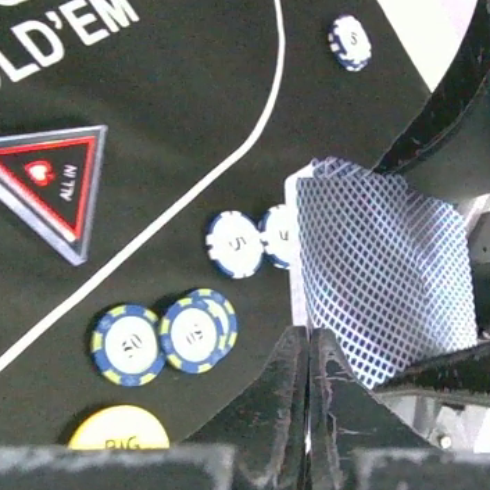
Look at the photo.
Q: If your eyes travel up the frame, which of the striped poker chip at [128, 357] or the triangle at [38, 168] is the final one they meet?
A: The triangle
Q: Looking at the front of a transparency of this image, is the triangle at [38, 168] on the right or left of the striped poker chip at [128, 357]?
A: Left
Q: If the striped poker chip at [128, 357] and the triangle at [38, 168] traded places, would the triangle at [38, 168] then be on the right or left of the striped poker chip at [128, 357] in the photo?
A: Right
